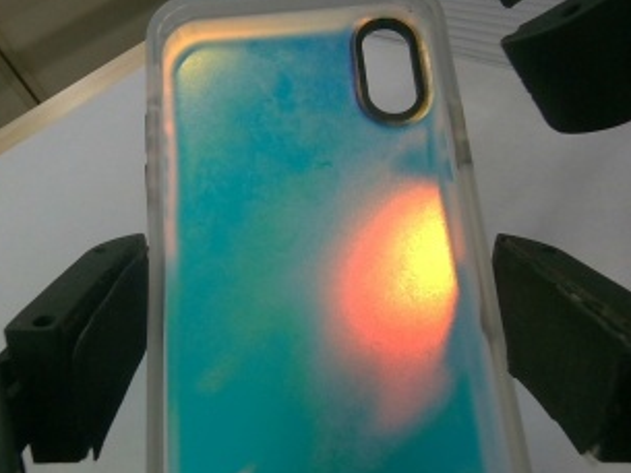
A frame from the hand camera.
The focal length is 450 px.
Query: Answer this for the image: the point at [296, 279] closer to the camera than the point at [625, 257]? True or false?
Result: true
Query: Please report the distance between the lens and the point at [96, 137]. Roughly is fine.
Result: 12 in
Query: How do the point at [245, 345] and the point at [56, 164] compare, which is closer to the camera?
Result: the point at [245, 345]
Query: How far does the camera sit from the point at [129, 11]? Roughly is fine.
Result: 54 in
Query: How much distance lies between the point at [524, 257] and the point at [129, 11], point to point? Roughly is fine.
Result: 63 in
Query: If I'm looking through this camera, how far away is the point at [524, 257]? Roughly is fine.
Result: 3 in
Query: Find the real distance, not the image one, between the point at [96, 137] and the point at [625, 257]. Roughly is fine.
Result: 12 in
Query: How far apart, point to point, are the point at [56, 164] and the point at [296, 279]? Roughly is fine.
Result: 11 in
